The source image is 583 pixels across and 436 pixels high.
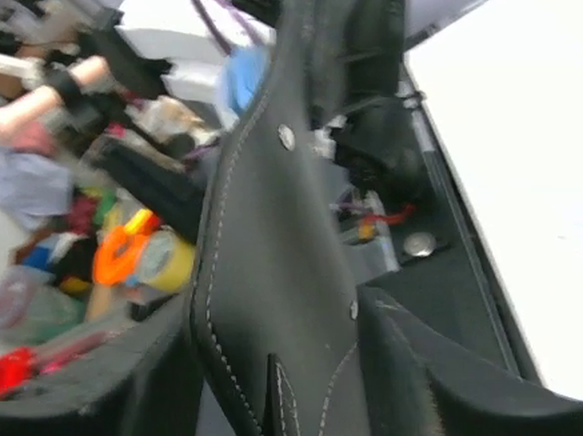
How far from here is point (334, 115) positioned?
0.239m

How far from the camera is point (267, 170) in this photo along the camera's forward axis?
0.154m

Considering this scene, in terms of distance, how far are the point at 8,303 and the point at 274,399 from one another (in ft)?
8.312

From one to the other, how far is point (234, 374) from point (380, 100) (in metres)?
0.201

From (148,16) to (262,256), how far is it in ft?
1.372

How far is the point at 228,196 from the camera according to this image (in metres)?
0.130

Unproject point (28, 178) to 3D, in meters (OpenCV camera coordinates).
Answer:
(-1.303, -0.199, 2.601)

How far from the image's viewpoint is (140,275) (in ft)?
2.632

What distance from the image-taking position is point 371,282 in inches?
23.59

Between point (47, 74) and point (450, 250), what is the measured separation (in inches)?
26.13

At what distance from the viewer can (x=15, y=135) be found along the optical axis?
777 millimetres

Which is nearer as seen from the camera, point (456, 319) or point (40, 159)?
point (456, 319)

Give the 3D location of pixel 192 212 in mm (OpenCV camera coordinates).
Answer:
(-151, -8, 809)

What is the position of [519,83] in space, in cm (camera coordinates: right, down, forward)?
(26.3, -15.6, 60.5)

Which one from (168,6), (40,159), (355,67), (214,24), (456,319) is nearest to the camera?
(355,67)

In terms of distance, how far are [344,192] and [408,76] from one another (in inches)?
7.39

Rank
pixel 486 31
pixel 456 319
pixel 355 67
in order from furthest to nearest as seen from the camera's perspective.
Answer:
pixel 486 31, pixel 456 319, pixel 355 67

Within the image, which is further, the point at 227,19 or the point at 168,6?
the point at 168,6

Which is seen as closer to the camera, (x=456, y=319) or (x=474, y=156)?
(x=456, y=319)

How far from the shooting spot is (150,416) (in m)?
0.084

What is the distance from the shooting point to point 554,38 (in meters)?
0.605

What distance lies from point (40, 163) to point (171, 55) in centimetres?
236.4

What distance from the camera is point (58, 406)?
0.203 feet
